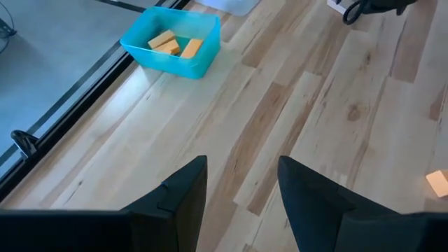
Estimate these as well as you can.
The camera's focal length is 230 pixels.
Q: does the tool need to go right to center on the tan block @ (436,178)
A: Yes.
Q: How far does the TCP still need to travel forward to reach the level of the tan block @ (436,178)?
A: Around 16.1cm.
